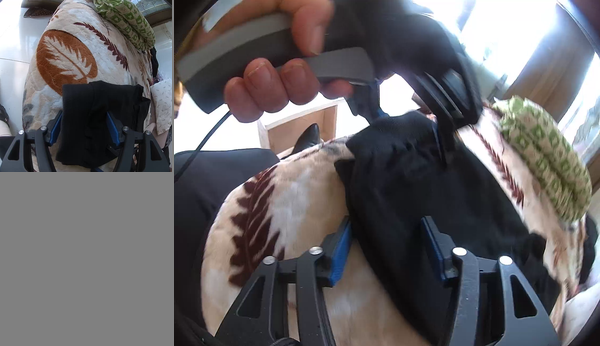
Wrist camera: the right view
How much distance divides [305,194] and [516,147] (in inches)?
20.31

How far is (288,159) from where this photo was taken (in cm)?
17.0

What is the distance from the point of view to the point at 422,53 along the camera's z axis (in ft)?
0.26

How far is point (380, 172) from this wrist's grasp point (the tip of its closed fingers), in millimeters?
43

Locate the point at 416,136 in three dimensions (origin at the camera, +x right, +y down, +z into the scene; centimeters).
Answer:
(3.4, -4.5, 17.3)

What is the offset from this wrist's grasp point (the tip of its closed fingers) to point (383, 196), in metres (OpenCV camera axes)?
(-0.003, -0.021, 0.002)

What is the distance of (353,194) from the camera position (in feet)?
0.42

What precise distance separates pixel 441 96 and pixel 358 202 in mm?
104

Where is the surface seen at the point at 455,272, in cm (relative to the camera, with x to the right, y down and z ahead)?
(3.4, 4.6, 6.4)

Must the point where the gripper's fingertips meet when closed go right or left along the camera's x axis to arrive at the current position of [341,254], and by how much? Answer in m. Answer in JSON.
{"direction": "left", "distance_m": 0.027}

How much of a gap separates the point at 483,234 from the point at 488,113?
0.59 meters

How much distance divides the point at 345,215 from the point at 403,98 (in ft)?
4.62

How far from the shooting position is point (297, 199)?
12.9cm

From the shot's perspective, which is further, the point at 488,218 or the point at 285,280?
the point at 488,218

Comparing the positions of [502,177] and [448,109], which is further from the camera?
[502,177]

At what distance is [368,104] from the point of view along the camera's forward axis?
16.6 cm

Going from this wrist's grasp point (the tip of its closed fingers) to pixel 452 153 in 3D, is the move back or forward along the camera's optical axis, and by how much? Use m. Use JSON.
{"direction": "forward", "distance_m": 0.038}

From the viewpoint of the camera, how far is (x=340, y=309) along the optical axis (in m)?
0.08

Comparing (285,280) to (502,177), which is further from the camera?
(502,177)

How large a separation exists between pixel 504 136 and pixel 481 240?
15.58 inches

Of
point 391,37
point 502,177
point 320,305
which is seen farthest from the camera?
point 502,177

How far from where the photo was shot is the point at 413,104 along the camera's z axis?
129.6 cm

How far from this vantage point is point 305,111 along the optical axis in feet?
1.38

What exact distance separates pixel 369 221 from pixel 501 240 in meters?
0.16

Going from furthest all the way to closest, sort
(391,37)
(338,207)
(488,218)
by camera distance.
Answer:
(488,218), (338,207), (391,37)

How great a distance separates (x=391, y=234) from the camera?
0.380ft

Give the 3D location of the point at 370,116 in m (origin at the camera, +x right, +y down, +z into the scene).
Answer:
(-0.017, -0.070, 0.179)
